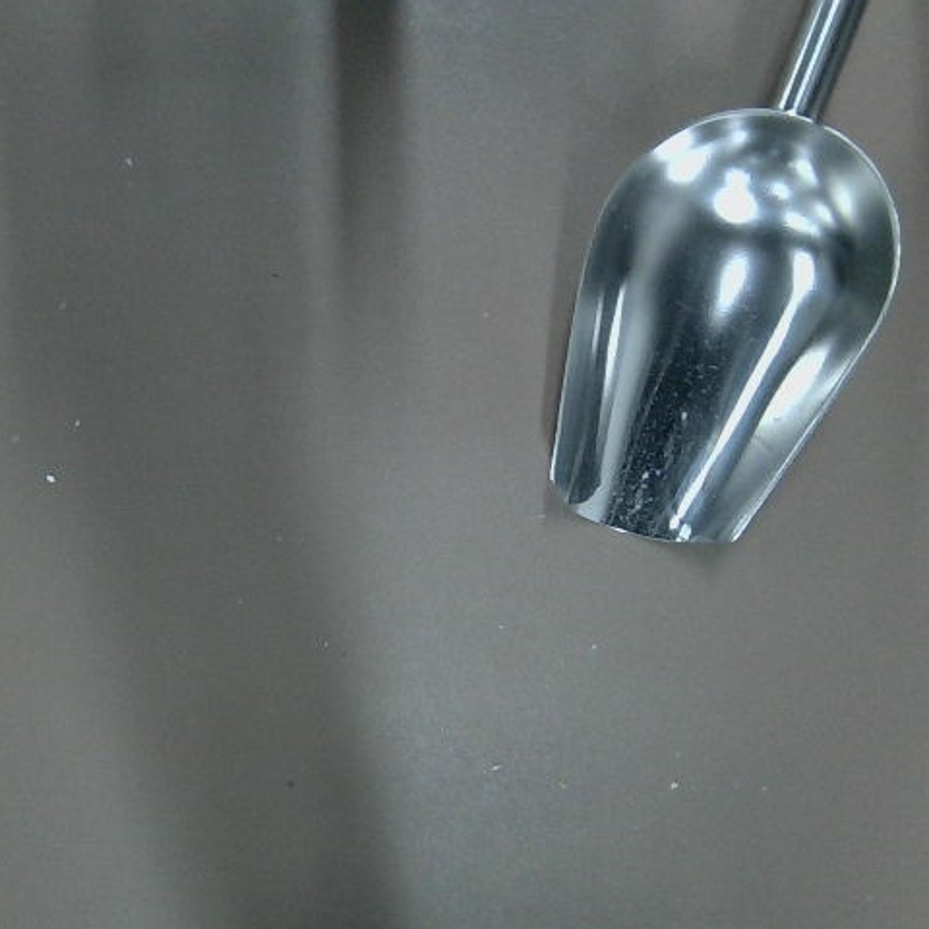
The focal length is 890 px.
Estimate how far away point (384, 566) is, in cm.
33.7
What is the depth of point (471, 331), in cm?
32.7
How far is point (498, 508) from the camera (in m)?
0.334
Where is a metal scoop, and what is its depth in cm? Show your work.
Pixel: (738, 281)
Endpoints: (601, 214), (882, 316)
Span in pixels = √((882 − 601)² + (316 − 214)²) = 299 px
Physical span ≈ 9.8 cm
Distance = focal length × physical span / span in pixels = 890 × 9.8 / 299 = 29.2 cm
